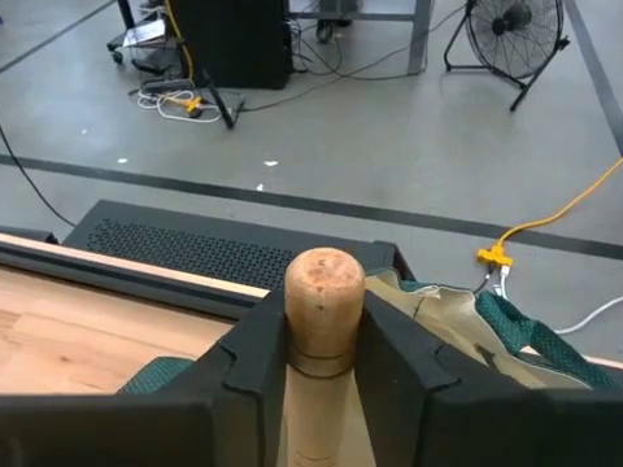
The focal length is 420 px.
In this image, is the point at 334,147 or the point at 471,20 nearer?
the point at 334,147

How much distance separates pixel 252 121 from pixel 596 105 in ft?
5.52

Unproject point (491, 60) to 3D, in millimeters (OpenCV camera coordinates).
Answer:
(915, -887, 2218)

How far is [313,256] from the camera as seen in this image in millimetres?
89

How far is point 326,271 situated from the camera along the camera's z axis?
0.09 metres

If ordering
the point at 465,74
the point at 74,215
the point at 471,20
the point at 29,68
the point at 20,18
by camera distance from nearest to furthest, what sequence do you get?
1. the point at 74,215
2. the point at 471,20
3. the point at 465,74
4. the point at 29,68
5. the point at 20,18

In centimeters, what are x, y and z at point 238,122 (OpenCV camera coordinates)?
(-38.2, -57.4, 215.4)

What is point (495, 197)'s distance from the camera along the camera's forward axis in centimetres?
169.0

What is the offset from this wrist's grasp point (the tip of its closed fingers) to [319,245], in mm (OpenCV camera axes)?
(9, -1, 509)

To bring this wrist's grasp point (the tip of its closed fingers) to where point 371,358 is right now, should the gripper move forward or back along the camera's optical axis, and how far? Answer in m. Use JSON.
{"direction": "back", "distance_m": 0.021}

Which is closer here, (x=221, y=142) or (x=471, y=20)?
(x=221, y=142)

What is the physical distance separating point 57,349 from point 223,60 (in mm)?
2203

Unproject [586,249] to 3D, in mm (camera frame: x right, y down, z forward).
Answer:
(921, 55, 1479)

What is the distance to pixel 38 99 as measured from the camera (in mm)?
2472

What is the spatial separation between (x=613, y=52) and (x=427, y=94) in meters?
1.16

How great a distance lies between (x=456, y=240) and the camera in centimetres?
153.8

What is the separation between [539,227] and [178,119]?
5.764 ft

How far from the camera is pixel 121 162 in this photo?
1.96 m

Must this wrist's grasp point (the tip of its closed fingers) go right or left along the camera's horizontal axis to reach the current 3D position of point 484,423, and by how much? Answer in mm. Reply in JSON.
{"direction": "right", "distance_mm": 18}

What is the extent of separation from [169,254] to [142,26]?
267.3 centimetres

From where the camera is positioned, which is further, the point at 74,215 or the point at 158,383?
the point at 74,215

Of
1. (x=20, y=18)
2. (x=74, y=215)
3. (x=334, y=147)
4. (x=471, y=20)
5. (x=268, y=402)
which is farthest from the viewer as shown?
(x=20, y=18)

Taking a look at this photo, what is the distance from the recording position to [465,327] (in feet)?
0.60

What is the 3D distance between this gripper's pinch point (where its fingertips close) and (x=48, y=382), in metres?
0.30

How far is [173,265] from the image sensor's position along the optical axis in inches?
23.46

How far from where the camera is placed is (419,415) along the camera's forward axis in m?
0.07

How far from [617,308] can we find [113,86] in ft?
8.93
